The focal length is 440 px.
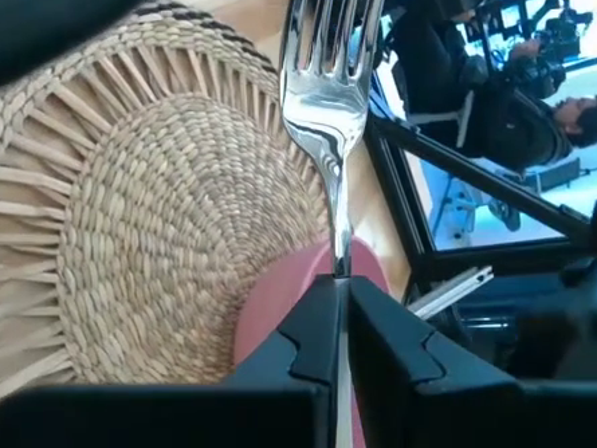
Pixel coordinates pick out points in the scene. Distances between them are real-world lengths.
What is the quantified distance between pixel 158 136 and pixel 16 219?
0.332ft

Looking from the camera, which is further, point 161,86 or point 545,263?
point 545,263

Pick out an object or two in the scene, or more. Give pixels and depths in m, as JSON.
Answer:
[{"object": "shiny steel fork", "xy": [330, 90], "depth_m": 0.123}]

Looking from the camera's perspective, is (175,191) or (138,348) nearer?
(138,348)

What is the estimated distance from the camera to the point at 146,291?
0.249 metres

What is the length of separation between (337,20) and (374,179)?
0.451 metres

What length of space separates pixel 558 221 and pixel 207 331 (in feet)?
1.472

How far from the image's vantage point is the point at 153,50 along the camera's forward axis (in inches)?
11.02

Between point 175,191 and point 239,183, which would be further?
point 239,183

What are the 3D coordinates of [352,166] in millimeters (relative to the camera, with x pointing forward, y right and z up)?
(513, 63, 67)

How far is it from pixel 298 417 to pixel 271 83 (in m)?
0.377

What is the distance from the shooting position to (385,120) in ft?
1.753

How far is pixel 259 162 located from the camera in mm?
359

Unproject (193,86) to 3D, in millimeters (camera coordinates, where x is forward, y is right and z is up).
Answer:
(307, -74, 97)

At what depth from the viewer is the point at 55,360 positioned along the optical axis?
20.2cm

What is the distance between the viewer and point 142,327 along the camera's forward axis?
0.243 meters

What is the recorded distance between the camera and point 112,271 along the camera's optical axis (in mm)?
232

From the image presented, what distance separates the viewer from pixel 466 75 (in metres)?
2.123
